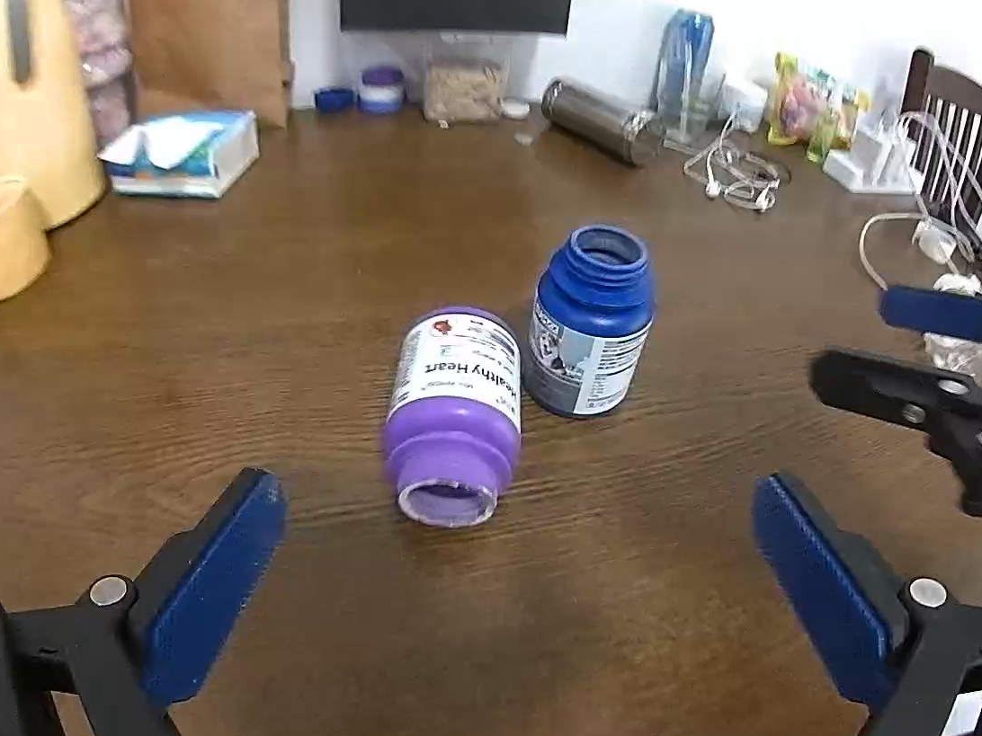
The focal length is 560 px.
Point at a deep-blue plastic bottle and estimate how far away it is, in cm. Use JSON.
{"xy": [591, 326], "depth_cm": 27.9}
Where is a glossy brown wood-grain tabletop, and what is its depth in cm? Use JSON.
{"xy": [306, 281], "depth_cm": 39.7}
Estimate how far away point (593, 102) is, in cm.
65.4
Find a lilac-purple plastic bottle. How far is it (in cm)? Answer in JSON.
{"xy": [454, 412], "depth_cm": 22.1}
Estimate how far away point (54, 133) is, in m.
0.37
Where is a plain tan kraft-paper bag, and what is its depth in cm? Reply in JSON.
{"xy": [211, 16], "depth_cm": 54.0}
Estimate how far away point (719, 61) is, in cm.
79.8
